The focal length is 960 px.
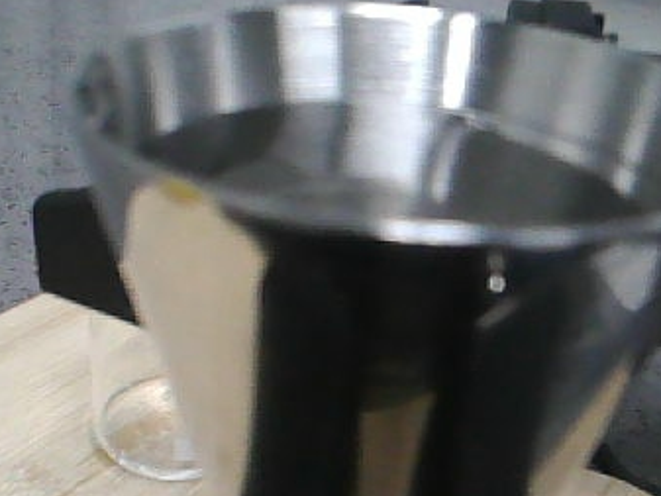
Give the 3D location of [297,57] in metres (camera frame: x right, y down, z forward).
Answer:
(-0.003, -0.017, 0.085)

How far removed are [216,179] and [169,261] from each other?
0.090 ft

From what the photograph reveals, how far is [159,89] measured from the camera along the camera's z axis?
0.08m

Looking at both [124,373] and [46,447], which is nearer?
[46,447]

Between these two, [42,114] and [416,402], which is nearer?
[416,402]

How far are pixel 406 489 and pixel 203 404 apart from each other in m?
0.01

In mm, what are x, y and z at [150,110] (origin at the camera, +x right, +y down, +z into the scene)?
(-14, -11, 76)

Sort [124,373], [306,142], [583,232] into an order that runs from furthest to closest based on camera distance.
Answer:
1. [124,373]
2. [306,142]
3. [583,232]

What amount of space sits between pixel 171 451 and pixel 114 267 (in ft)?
0.27

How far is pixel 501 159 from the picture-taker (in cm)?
8.8

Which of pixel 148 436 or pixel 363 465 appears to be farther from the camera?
pixel 148 436

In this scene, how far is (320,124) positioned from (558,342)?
40mm

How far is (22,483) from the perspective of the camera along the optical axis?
0.24 metres

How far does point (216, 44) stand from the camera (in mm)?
81

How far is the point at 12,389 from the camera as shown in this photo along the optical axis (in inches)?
10.60

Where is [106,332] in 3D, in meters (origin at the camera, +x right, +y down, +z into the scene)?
(-0.067, 0.025, 0.294)

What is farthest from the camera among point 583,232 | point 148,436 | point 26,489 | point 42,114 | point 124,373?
point 42,114

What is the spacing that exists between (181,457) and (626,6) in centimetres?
66.3

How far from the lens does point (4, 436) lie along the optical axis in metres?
0.25

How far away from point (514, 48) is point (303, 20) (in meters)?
0.02

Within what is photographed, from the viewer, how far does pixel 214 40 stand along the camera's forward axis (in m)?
0.08

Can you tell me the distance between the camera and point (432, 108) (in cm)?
8.9

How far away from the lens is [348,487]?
58 millimetres
